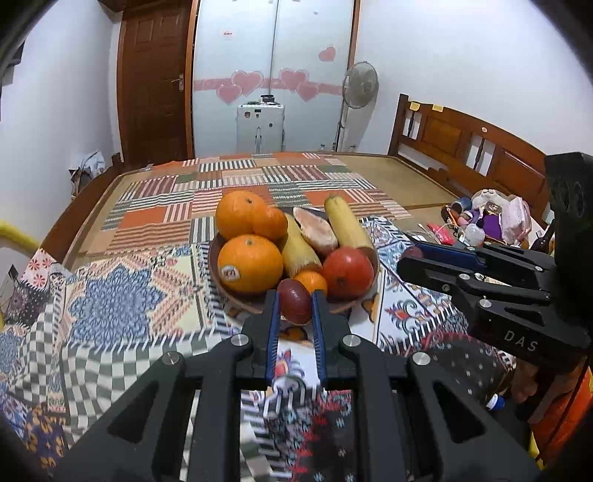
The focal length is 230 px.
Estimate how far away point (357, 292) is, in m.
0.198
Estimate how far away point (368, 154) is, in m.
1.516
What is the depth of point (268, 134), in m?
1.610
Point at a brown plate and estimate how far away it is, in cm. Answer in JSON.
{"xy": [250, 303], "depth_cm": 19.7}
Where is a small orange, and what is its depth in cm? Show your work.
Position in the image: (270, 223)
Edges: (252, 222), (287, 225)
Size in the image = √((287 - 252)² + (225 - 222)²) = 35 px
Real size ≈ 3.6 cm
Distance = focal length · real size / size in the image = 230 · 3.6 / 35 = 23.7 cm
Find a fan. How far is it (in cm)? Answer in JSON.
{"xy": [361, 81], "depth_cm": 142.3}
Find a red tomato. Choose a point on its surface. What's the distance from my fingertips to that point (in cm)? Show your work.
Where the fingertips would meet: at (296, 298), depth ≈ 13.1 cm
Red tomato: at (347, 270), depth ≈ 19.6 cm
Forward = object depth - fingertip depth = 19.6 - 13.1 = 6.5 cm
Right of the fingertips ≈ 4.4 cm
Down from the fingertips ≈ -0.8 cm
Distance = √(forward² + right² + down²) = √(6.5² + 4.4² + (-0.8)²) = 7.9 cm
